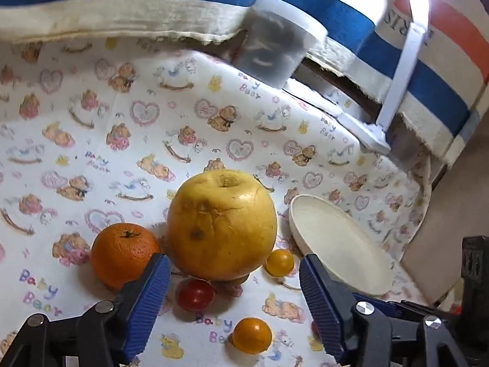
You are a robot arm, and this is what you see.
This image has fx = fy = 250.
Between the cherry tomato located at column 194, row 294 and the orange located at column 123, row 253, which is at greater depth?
The cherry tomato.
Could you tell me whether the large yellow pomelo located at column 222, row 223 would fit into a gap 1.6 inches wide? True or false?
False.
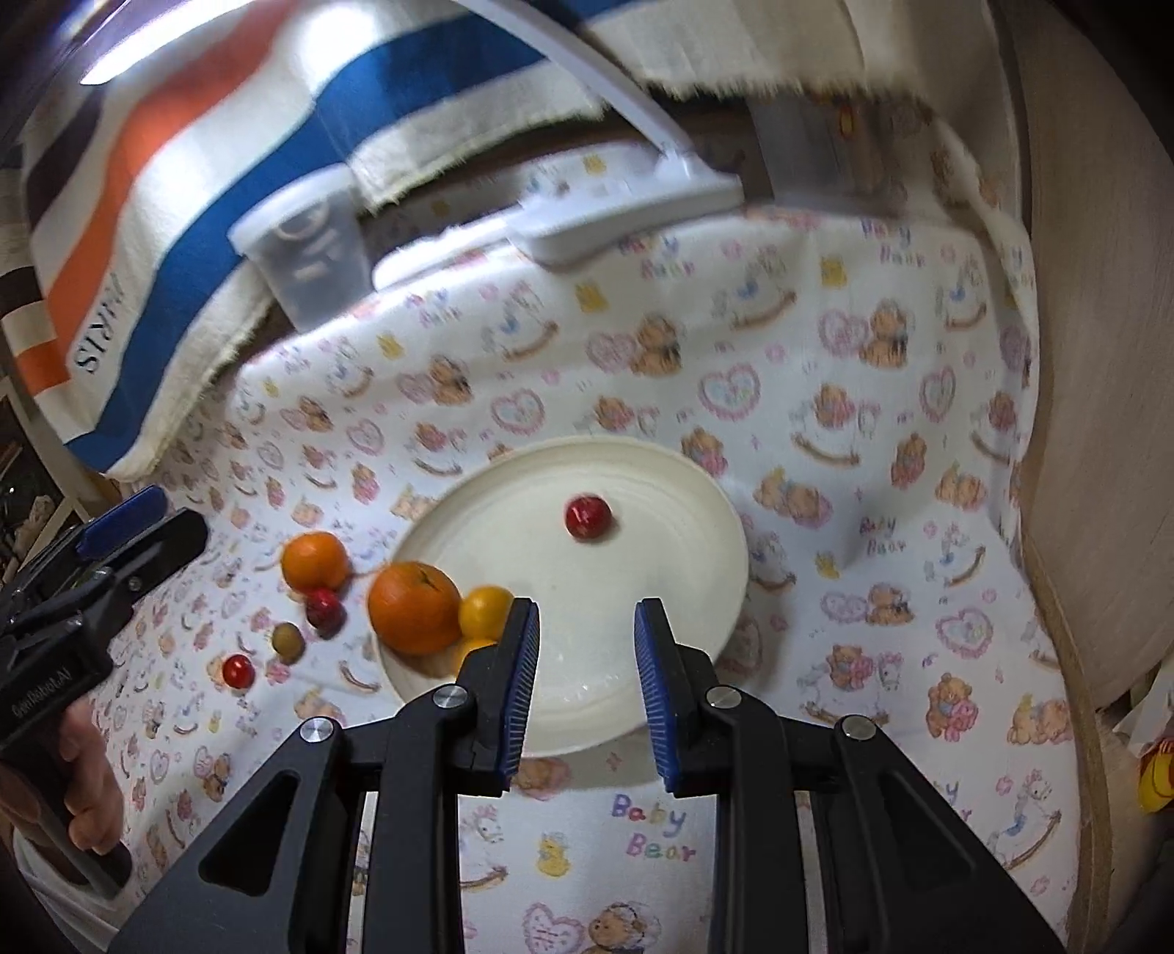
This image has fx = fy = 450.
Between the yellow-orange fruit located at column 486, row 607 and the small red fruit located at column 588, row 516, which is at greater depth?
The small red fruit.
